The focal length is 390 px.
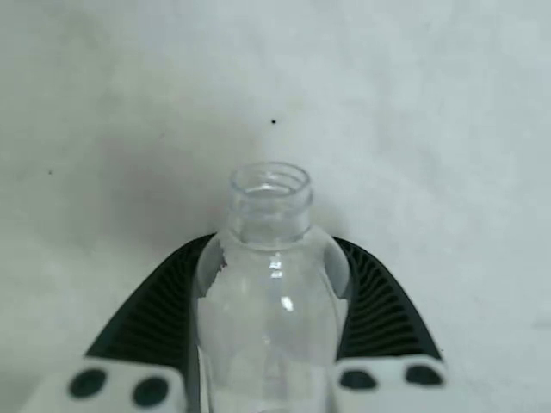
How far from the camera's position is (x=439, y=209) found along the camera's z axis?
4.58 inches

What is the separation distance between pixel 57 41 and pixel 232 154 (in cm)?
5.3

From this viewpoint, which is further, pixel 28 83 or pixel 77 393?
pixel 28 83

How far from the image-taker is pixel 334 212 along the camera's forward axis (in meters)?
0.119

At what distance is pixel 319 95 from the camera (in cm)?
10.4

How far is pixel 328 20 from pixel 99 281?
0.112 m

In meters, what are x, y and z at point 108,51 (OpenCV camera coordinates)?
(-0.045, -0.040, 0.101)

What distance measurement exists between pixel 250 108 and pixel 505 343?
12.1cm

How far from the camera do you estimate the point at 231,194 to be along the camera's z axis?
118mm

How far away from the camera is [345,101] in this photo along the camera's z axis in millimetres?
104

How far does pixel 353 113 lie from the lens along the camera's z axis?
105 millimetres

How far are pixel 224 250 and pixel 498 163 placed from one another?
84 mm

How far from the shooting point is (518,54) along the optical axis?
98 mm

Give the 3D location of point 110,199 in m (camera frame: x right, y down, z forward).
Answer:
(-0.053, -0.002, 0.120)

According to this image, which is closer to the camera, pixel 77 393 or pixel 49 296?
pixel 77 393

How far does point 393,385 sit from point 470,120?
0.233 feet

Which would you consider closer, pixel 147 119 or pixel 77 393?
pixel 77 393

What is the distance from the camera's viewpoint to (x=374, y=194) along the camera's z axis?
0.379 feet

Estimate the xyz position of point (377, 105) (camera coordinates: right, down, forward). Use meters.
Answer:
(0.026, -0.027, 0.104)

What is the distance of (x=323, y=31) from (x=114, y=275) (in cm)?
10.2

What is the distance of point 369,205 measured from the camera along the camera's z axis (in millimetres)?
117
